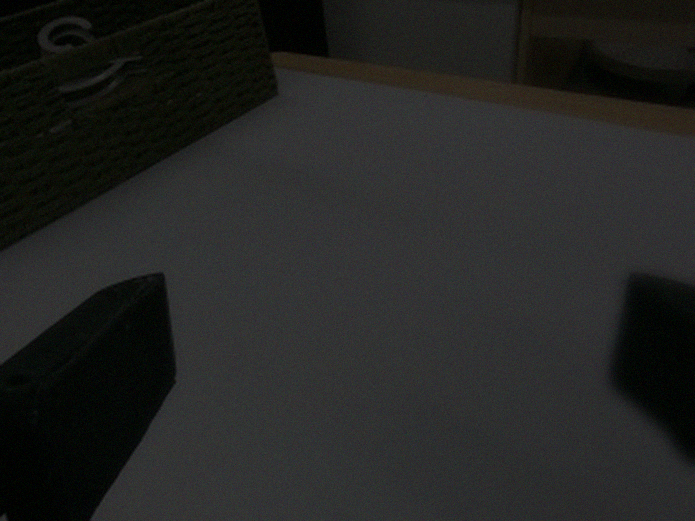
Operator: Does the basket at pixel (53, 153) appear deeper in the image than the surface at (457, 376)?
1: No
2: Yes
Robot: 2: Yes
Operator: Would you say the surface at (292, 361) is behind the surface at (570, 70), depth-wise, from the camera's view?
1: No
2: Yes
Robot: 1: No
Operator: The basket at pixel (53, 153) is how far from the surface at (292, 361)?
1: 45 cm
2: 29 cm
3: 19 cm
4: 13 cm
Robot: 2: 29 cm
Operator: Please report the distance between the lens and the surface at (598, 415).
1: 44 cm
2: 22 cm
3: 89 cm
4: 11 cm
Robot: 2: 22 cm
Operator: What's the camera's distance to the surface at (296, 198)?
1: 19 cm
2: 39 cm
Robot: 2: 39 cm
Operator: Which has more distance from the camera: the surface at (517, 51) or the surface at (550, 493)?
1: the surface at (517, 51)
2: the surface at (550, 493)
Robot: 1: the surface at (517, 51)
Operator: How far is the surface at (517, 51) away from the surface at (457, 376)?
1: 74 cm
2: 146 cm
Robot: 2: 146 cm
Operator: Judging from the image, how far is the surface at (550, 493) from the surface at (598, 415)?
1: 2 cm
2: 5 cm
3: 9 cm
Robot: 2: 5 cm
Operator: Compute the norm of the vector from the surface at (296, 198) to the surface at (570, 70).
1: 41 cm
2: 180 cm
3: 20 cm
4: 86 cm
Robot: 2: 180 cm
